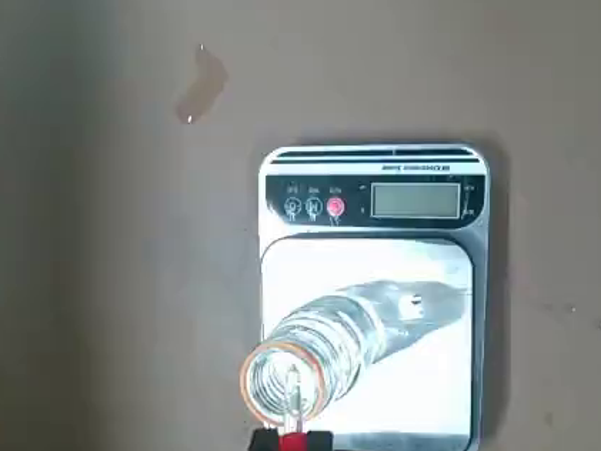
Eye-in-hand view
Camera-to-point (17, 318) range (metres)? -> That's 0.475 meters.
Camera-to-point (82, 80) range (metres)? -> That's 0.437 meters.
Camera-to-balance at pixel (417, 199) range (metres)? -> That's 0.341 meters.
Camera-to-point (173, 279) range (metres)? -> That's 0.423 meters.
Camera-to-point (74, 69) range (metres)? -> That's 0.439 meters.
Camera-to-point (349, 261) range (metres)? -> That's 0.346 meters.
